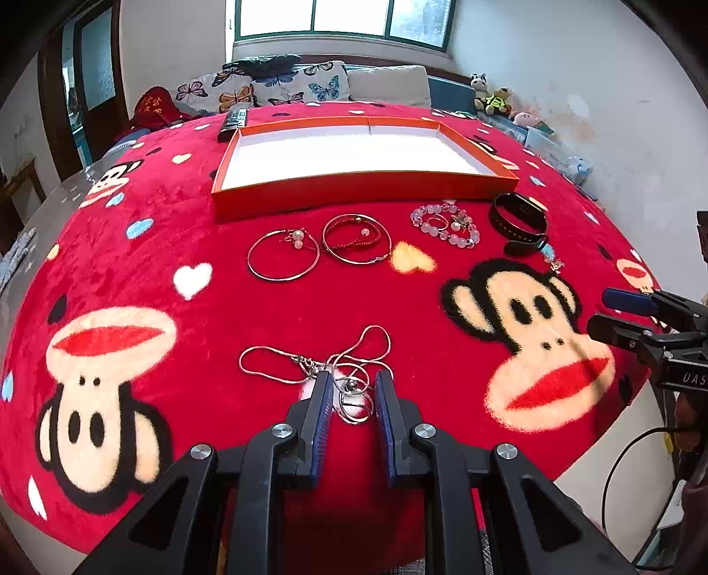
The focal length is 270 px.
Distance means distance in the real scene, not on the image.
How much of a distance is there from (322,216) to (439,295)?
0.111m

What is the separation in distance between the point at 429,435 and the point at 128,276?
0.229 meters

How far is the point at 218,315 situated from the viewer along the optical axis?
0.149m

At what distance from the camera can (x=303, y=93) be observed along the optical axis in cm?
126.0

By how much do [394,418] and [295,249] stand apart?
14.0 centimetres

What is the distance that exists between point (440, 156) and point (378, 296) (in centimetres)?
25.5

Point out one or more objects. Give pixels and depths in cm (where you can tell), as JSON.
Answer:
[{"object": "black wristband", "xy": [520, 223]}, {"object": "silver chain necklace", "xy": [340, 376]}, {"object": "red blanket", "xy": [309, 301], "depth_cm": 16.0}, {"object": "orange tray", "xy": [354, 194], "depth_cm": 21.8}, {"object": "bead bracelet", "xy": [447, 225]}]

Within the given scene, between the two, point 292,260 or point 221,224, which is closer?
point 292,260

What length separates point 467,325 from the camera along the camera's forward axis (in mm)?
159

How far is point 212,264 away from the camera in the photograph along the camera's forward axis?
173 millimetres

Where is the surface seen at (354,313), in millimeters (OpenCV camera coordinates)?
(0, 3, 158)

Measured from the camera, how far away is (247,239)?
0.189 metres

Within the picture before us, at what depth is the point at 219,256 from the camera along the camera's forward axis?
0.582 feet

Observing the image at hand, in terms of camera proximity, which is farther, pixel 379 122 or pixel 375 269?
pixel 379 122

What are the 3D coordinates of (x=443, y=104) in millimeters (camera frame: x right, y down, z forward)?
(671, -1544, 1563)

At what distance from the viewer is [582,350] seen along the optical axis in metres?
0.154

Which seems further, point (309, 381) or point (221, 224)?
point (221, 224)

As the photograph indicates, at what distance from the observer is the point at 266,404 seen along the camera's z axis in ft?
0.403
